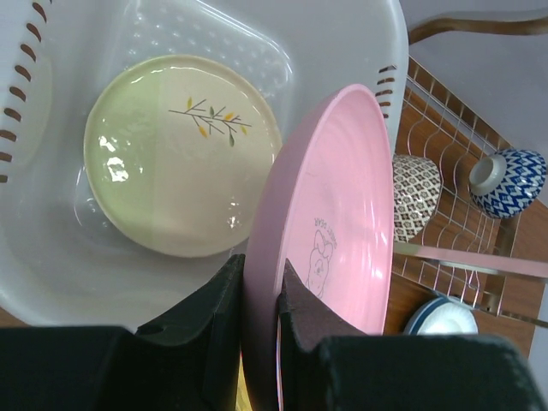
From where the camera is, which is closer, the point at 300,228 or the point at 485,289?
the point at 300,228

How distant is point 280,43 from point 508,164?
1.241 ft

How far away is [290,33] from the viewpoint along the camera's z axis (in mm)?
380

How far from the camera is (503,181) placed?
1.610 feet

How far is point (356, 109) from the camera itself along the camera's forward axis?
190mm

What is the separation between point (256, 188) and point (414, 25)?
26.1 cm

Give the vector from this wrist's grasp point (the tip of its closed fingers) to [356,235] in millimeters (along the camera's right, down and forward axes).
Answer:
(65, -5, 99)

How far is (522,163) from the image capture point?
48.6cm

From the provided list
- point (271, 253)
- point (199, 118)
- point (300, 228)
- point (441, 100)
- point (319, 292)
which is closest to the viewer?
point (271, 253)

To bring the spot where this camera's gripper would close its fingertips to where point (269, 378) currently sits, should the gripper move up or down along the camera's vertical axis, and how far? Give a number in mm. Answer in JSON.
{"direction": "down", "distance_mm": 27}

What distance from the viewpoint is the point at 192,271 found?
0.364 m

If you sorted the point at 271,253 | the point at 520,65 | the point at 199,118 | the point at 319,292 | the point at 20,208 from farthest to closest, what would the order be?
the point at 520,65 > the point at 199,118 > the point at 20,208 > the point at 319,292 > the point at 271,253

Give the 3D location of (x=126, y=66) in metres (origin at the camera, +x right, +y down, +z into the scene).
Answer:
(-0.153, -0.141, 0.330)

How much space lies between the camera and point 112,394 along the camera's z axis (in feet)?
0.108

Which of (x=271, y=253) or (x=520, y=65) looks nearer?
(x=271, y=253)

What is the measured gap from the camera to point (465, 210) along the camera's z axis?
56.0 centimetres

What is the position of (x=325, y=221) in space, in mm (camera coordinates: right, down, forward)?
(28, 8, 205)

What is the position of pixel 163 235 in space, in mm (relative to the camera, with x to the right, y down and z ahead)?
(-119, 28, 342)

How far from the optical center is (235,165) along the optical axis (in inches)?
14.88

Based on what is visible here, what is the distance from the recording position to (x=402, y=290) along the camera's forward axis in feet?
1.784

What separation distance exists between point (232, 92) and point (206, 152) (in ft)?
0.244

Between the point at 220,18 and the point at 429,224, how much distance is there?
1.361ft

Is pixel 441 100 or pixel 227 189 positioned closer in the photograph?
pixel 227 189

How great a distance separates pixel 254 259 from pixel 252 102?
0.304 meters

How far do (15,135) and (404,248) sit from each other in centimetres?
28.1

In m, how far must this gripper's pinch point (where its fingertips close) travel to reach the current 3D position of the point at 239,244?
0.248

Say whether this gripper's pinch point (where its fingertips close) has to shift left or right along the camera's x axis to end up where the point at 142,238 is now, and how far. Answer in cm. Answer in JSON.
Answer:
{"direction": "left", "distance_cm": 12.9}
